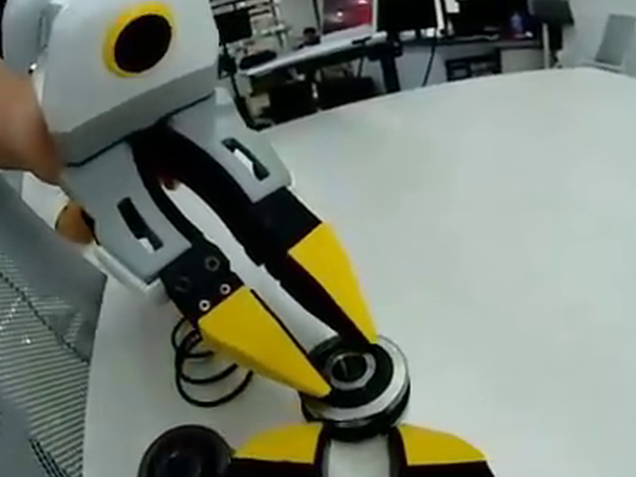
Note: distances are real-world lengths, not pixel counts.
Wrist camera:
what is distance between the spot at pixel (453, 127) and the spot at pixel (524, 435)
0.375 m
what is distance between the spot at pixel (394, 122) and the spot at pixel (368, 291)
0.339 m
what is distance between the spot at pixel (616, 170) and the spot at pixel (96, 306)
0.468 m
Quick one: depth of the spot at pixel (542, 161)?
0.277 m
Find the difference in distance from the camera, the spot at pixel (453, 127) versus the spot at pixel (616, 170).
0.162 m
